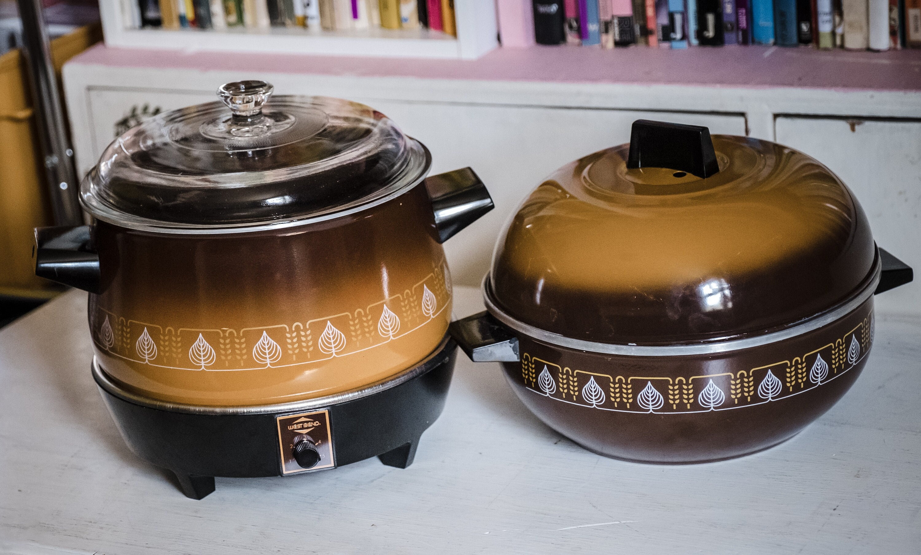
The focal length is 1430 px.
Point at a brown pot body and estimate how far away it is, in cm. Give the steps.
Location: (691, 394)
Edges: (530, 408), (856, 377)
Span in the image = sqrt((856 - 530)**2 + (408 - 377)**2) = 327 px
True span ~ 23.2 cm
Depth = focal length * true span / span in the image = 1430 * 23.2 / 327 = 101.5 cm
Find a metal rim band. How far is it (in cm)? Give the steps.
Location: (683, 348)
Edges: (495, 317), (871, 295)
Span in the image = sqrt((871 - 495)**2 + (317 - 295)**2) = 377 px
True span ~ 26.2 cm
Depth = focal length * true span / span in the image = 1430 * 26.2 / 377 = 99.4 cm
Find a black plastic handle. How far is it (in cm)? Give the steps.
Location: (672, 147)
Edges: (630, 139), (716, 157)
Span in the image = sqrt((716 - 630)**2 + (157 - 139)**2) = 88 px
True span ~ 6.4 cm
Depth = focal length * true span / span in the image = 1430 * 6.4 / 88 = 104.0 cm
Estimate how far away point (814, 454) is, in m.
1.080
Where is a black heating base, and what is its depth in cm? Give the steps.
Location: (284, 430)
Edges: (129, 446), (441, 408)
Span in the image = sqrt((441 - 129)**2 + (446 - 408)**2) = 314 px
True span ~ 22.9 cm
Depth = focal length * true span / span in the image = 1430 * 22.9 / 314 = 104.3 cm
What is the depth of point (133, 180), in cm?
100.2
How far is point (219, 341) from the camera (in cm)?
99.1
